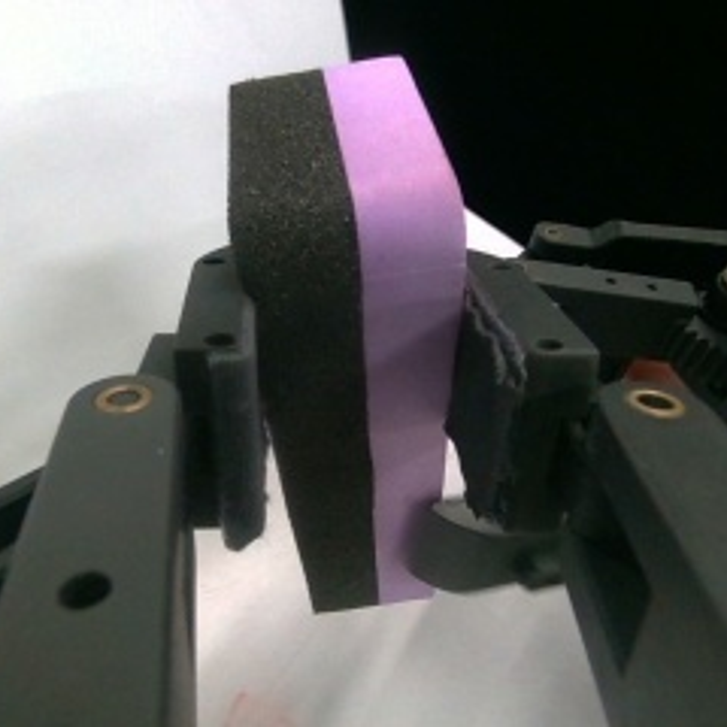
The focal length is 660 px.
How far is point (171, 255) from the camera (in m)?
0.242
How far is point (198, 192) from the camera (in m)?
0.246
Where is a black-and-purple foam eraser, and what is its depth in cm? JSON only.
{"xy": [346, 216], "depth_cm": 9.0}
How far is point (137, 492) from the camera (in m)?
0.064
